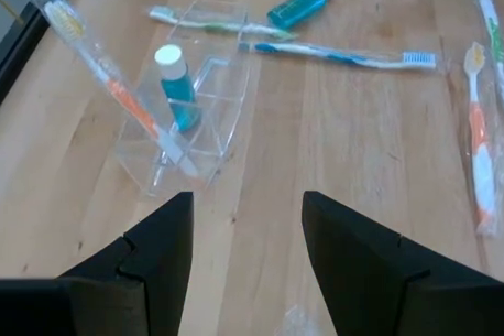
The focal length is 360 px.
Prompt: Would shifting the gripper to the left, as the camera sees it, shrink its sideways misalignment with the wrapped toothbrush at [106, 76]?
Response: yes

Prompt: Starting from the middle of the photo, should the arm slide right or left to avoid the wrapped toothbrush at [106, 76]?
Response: right

